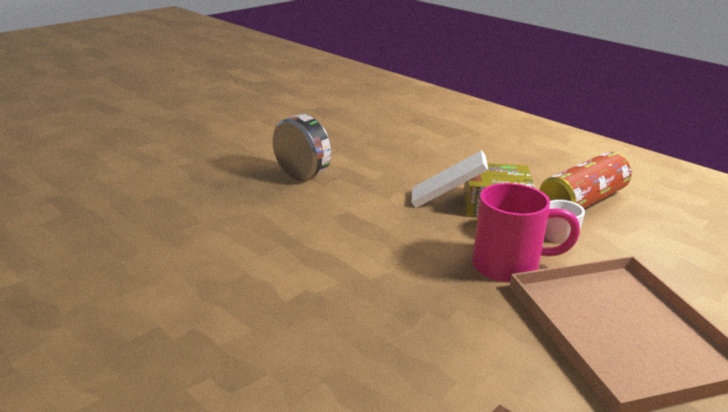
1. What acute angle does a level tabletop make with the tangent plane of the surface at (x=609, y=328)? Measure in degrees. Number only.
0
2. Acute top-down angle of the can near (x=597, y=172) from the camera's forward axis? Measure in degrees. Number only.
49
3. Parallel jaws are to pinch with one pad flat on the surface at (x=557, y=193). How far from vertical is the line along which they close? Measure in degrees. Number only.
90
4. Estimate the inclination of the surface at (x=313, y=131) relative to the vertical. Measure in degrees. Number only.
49
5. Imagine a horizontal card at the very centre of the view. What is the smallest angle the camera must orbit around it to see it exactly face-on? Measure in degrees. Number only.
61
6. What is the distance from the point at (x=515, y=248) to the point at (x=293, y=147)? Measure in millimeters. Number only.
336
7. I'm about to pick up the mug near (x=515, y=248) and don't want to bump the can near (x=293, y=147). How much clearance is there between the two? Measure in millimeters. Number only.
238
